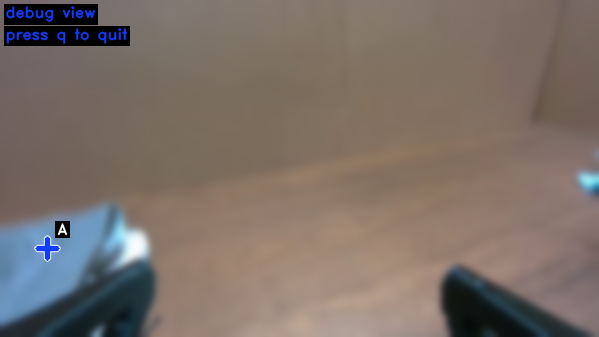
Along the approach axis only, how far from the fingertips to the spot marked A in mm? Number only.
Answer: 159
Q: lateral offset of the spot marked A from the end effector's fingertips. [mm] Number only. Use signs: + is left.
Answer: 248
